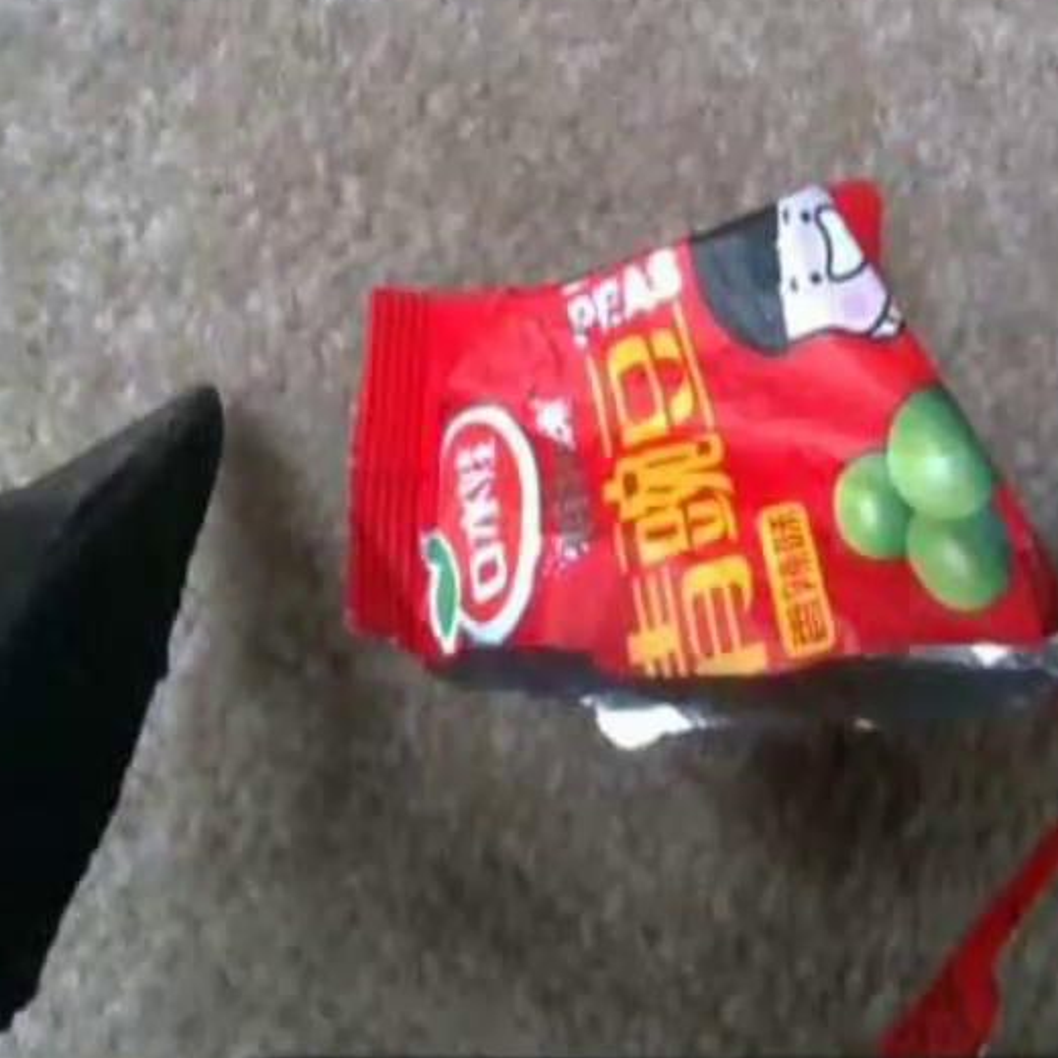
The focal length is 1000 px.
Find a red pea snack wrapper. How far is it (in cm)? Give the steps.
Position in the image: (672, 487)
Edge pixels: (350, 481), (984, 451)
Size in the image = sqrt((984 - 350)**2 + (481 - 451)**2) = 635 px
True size ~ 6.7 cm
Depth = focal length * true size / size in the image = 1000 * 6.7 / 635 = 10.6 cm
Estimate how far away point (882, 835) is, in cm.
11.7
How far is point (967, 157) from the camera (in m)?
0.13
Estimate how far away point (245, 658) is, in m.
0.12
